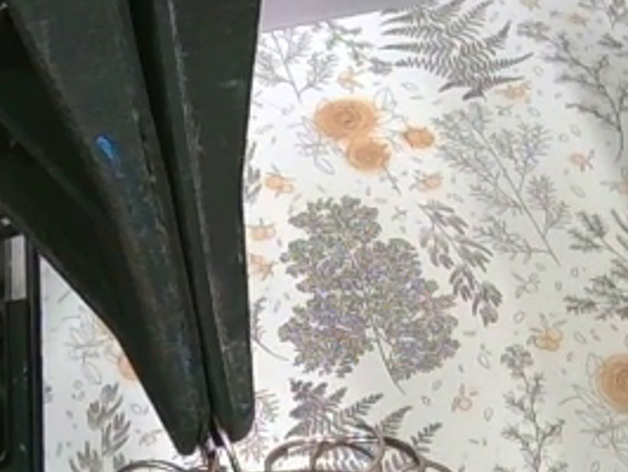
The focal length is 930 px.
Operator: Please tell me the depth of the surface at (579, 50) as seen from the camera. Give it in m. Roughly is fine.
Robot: roughly 0.73 m
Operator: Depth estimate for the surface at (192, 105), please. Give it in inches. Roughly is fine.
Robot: roughly 6 in
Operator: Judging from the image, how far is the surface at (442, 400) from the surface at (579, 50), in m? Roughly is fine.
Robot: roughly 0.32 m
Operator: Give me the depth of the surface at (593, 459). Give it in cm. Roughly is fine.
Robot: roughly 50 cm
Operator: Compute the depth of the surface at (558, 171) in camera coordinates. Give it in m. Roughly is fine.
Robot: roughly 0.64 m
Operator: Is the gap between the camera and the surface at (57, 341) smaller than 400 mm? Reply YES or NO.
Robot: NO
